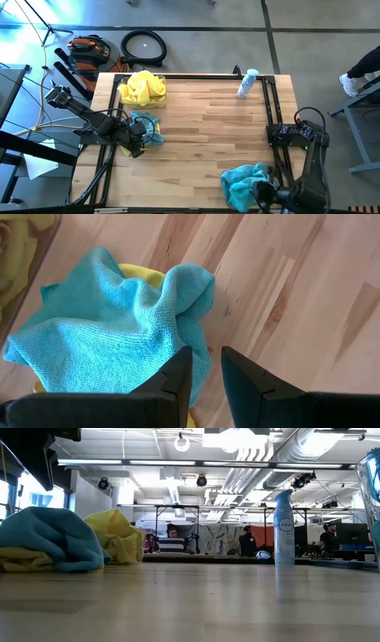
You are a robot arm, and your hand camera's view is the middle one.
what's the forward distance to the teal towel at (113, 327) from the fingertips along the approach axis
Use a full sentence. The forward distance from the fingertips along the gripper's axis to the teal towel at (113, 327) is 2.3 in.
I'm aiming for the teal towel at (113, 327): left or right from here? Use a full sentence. Compared with the jaws, the teal towel at (113, 327) is off to the left.
